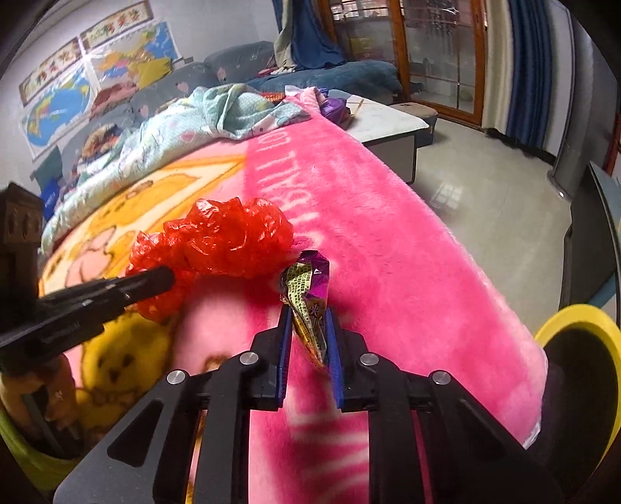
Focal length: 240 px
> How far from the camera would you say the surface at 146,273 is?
13.3 centimetres
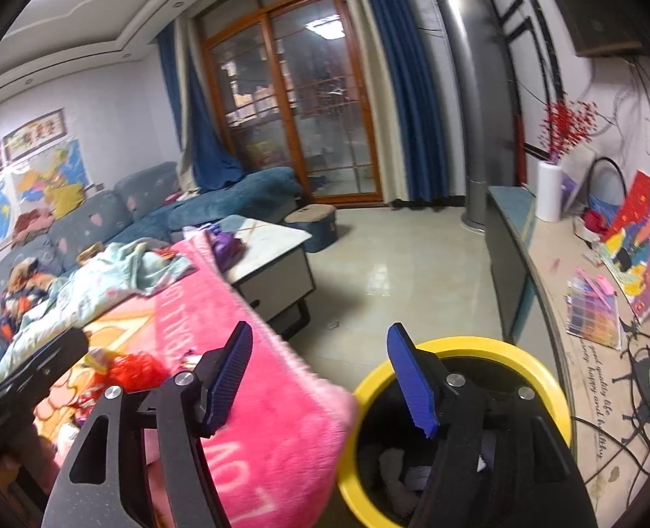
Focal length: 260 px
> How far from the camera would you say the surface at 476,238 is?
147.2 centimetres
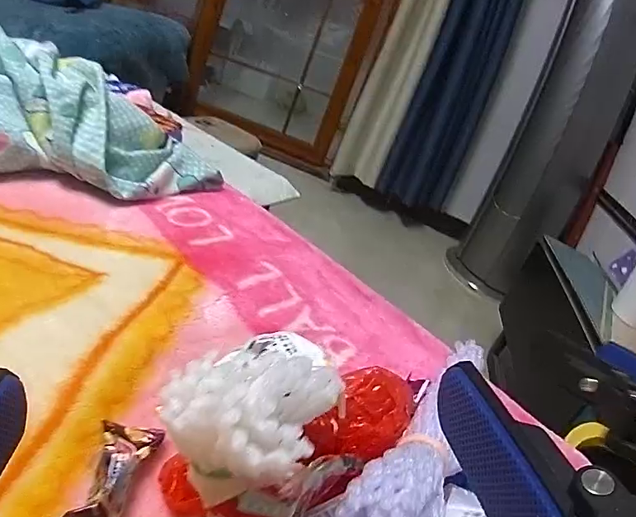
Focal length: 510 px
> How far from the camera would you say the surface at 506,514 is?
8.3 centimetres
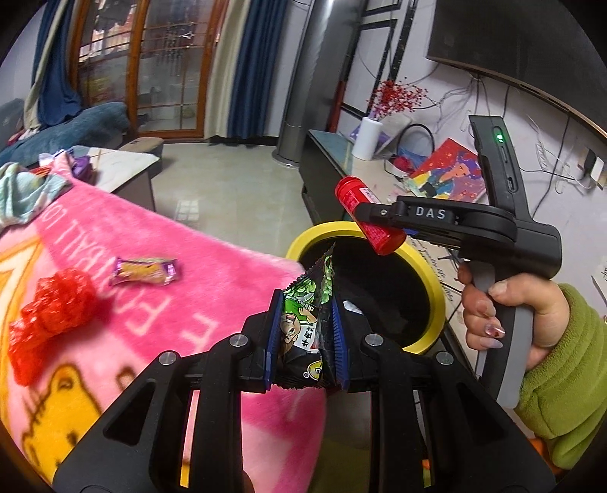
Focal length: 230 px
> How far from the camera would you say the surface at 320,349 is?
8.8 centimetres
